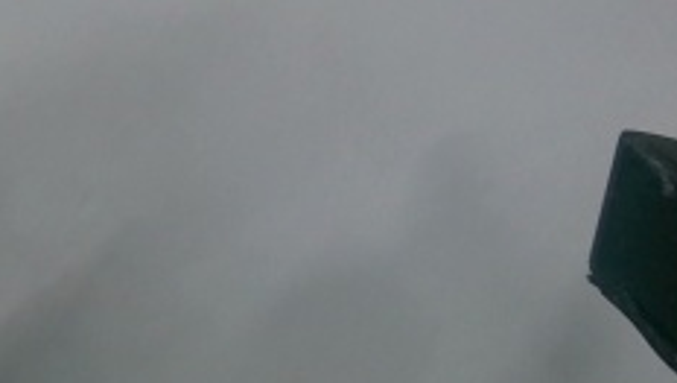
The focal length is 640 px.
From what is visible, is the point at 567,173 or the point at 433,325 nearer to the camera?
the point at 433,325

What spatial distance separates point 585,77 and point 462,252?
0.187 feet

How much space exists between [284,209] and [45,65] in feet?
0.210

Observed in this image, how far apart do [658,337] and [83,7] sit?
0.430 ft

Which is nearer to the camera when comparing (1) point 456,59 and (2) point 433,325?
(2) point 433,325

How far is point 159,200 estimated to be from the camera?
0.415ft

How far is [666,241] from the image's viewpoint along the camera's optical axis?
8.3 cm

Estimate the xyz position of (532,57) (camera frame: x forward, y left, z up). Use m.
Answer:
(0.159, -0.046, 0.032)

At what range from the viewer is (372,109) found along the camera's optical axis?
0.475 ft

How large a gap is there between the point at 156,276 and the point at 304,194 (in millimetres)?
35

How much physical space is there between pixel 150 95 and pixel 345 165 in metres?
0.046

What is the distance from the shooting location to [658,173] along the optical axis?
0.082m

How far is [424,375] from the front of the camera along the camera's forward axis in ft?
0.400

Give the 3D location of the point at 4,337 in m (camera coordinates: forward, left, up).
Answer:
(0.110, 0.062, -0.027)

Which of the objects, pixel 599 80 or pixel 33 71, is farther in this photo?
pixel 599 80

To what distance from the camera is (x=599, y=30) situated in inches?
6.53

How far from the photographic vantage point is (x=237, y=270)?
124mm

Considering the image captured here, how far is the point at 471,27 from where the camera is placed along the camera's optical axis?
0.160 m

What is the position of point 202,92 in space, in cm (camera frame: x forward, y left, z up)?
(13.9, 3.1, 2.2)

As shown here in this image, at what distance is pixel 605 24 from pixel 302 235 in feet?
0.317

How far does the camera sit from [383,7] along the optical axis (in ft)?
0.518
